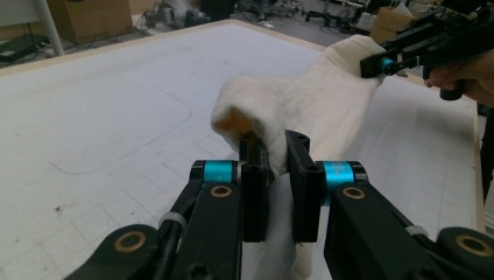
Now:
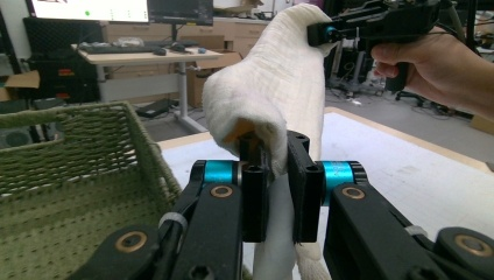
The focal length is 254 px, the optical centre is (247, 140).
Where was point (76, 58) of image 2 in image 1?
out of view
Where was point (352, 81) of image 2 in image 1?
[263, 2]
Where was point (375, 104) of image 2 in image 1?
[287, 26]
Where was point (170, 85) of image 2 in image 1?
[25, 13]
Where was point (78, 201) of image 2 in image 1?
out of view
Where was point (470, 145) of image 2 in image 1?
hidden
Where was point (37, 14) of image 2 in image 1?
out of view
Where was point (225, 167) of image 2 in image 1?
on the gripper
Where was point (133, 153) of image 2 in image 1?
out of view
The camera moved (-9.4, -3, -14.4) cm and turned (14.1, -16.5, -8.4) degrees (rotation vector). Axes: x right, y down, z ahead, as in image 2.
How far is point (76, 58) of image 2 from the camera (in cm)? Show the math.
In image 1: out of view, so can't triangulate
Estimated depth ≈ 225.2 cm
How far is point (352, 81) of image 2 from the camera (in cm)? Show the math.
In image 1: (263, 2)
Lens distortion: small
Without the rotation = (263, 2) rotated by (-14.1, 16.5, 8.4) degrees = (350, 77)
Disparity in y = 77 - 81 = -4 px, too small to triangulate
Estimated depth ≈ 368.5 cm
